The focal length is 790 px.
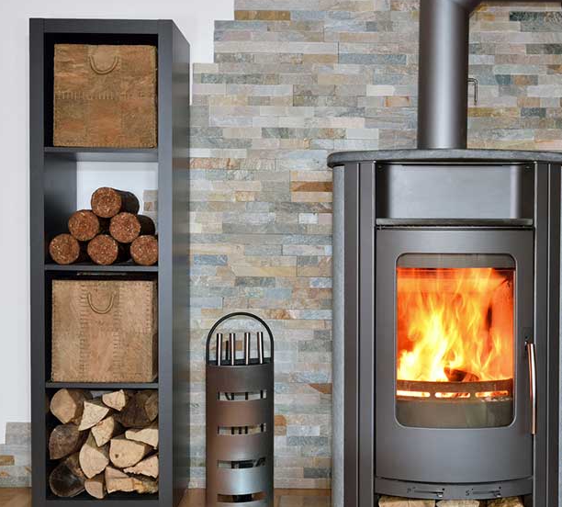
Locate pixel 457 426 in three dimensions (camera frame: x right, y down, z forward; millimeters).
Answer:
(521, 510, 2321)

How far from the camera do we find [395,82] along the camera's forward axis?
296 cm

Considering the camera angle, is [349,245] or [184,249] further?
[184,249]

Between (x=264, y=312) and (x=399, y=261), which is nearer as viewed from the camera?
(x=399, y=261)

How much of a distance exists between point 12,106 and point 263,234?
3.42 feet

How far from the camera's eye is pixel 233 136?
298cm

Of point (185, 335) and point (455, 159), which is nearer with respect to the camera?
point (455, 159)

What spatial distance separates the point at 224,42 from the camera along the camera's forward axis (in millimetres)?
2973

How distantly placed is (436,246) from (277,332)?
89 cm

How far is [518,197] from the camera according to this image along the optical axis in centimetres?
231

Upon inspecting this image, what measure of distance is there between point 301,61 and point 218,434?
1393 millimetres

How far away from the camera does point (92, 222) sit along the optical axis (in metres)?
2.67

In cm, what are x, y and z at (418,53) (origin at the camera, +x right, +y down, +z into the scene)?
(50, -73, 288)

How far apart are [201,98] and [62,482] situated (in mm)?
1448

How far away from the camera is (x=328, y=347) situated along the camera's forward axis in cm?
298

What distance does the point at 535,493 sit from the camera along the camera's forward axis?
2.34 meters

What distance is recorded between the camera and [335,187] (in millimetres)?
2383

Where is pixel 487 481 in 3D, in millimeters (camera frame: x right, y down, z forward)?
(606, 671, 2313)

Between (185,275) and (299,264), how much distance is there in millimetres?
426

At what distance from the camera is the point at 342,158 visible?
235 cm

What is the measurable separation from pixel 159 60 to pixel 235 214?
65 cm
